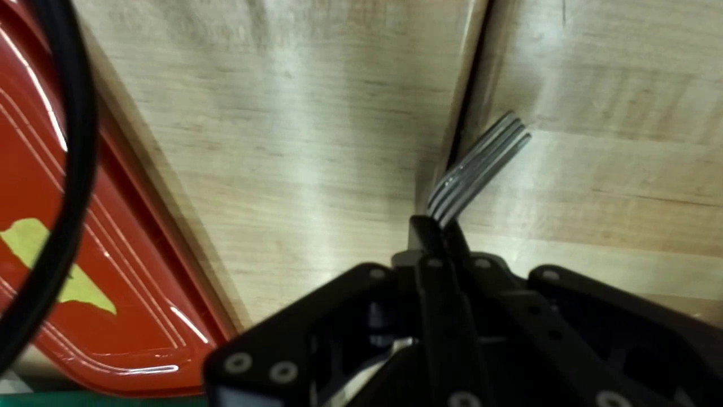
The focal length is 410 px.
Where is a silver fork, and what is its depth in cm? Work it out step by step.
Pixel: (503, 140)
Edge pixels: (431, 216), (521, 121)
Size in the image = sqrt((521 - 431)^2 + (216 - 121)^2) = 131 px
Physical size ≈ 4.9 cm
Distance from the camera = focal length * physical size / size in the image = 410 * 4.9 / 131 = 15.3 cm
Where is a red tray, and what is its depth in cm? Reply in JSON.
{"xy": [136, 324], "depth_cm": 22.1}
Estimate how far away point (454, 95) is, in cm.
15.7
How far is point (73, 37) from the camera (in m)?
0.146
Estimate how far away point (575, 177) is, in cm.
17.7
